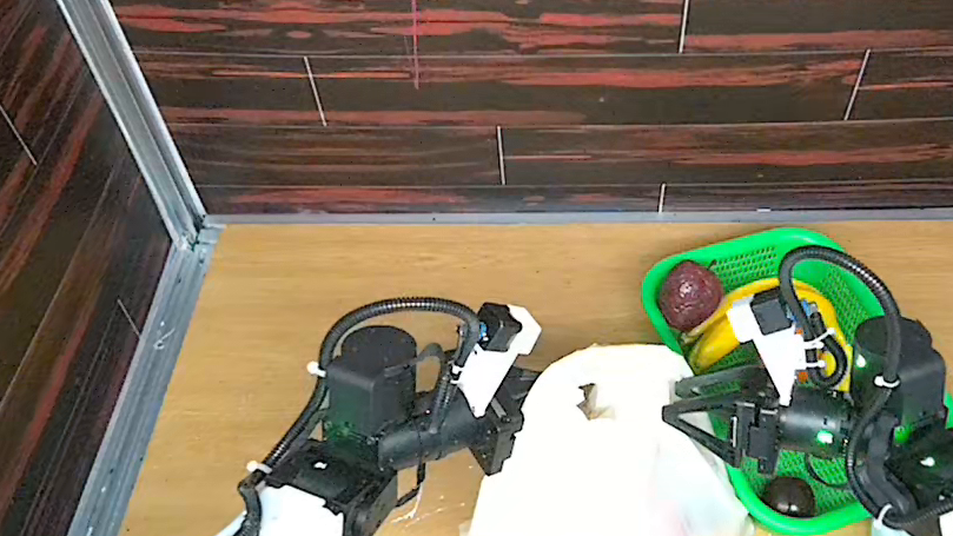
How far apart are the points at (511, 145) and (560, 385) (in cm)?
49.6
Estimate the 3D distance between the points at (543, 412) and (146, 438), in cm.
55.3
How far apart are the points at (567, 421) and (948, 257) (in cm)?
70.5
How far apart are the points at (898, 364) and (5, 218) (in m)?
0.845
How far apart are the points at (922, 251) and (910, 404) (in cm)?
60.4
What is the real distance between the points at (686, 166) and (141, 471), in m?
0.771
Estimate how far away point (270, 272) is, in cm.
118.7
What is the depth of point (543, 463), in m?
0.742
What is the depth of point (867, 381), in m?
0.664
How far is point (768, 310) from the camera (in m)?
0.702
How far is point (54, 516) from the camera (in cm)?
95.2
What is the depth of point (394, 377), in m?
0.643
